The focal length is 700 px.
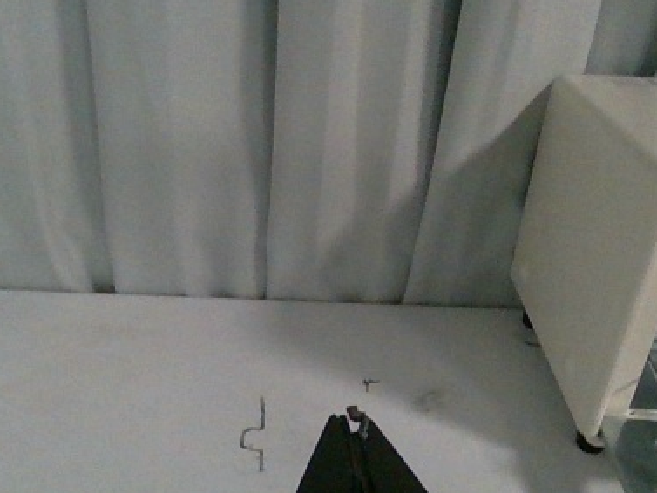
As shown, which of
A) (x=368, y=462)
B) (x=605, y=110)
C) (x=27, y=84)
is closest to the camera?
(x=368, y=462)

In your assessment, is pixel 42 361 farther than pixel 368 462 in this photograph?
Yes

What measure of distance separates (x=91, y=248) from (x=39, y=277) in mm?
57

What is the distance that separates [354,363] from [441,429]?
89mm

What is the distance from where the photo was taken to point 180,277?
59.1 centimetres

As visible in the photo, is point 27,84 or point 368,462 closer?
point 368,462

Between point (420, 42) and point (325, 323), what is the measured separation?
0.235 metres

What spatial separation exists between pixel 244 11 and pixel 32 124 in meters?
0.179

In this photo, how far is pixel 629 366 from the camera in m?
0.401

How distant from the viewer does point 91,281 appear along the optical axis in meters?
0.596

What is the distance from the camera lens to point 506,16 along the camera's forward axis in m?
0.473

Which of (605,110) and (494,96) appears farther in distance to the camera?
(494,96)

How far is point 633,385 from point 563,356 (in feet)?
0.220

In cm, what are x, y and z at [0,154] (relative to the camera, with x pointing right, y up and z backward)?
(-24.9, 7.1, -51.3)

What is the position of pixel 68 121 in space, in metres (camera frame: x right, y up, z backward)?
(-0.195, 0.094, -0.512)

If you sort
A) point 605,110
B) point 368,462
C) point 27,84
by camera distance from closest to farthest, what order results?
point 368,462 → point 605,110 → point 27,84

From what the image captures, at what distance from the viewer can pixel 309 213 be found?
1.812 feet

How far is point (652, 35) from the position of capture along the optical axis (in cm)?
51.3

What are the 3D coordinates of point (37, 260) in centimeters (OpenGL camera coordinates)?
(-24.7, -1.2, -57.3)

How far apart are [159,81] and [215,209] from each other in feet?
0.366

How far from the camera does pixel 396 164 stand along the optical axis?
1.754 feet

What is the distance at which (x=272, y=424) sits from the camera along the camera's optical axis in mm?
473

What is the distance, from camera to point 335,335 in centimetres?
57.1
